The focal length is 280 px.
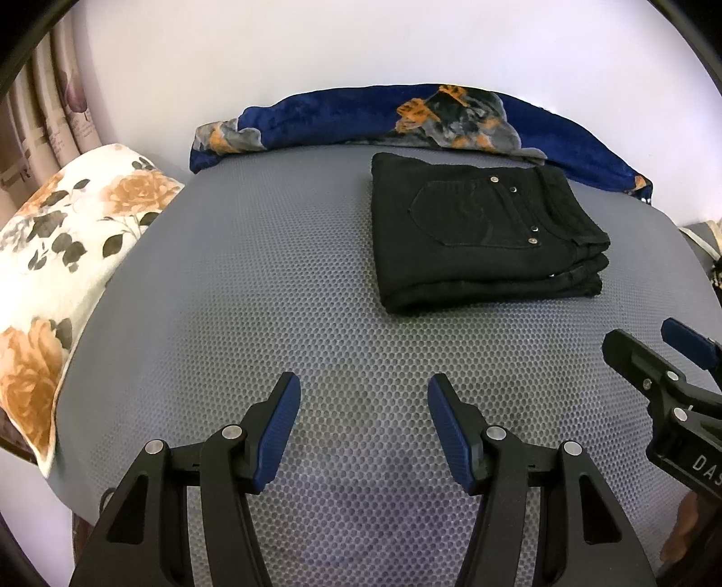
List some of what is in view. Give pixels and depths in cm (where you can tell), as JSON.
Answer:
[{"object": "rolled blue blanket", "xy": [406, 120], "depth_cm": 39.2}, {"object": "grey mesh mattress", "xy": [271, 289]}, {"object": "floral pillow", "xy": [59, 253]}]

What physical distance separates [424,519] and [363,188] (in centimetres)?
37.9

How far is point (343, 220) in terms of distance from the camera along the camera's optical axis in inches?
12.61

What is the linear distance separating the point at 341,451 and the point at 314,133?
48.5 centimetres

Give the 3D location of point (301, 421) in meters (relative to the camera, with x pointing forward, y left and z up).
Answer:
(0.188, 0.045, -0.085)

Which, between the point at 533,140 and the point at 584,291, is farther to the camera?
the point at 533,140

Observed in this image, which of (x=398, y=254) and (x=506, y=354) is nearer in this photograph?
(x=506, y=354)

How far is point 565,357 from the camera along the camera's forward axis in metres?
0.200

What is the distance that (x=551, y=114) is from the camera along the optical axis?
344 mm

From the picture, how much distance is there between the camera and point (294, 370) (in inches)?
8.38

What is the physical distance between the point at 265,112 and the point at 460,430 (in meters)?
0.570

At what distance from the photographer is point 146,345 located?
229mm

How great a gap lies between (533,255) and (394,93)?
0.363 m

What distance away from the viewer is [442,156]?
0.418m

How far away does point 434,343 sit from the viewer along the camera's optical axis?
22.1 centimetres

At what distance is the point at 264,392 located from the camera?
0.202 meters

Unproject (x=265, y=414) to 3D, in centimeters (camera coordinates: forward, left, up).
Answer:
(8.4, 3.3, -3.7)

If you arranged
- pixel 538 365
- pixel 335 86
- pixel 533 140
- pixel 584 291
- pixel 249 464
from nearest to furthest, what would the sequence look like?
pixel 249 464
pixel 538 365
pixel 584 291
pixel 533 140
pixel 335 86
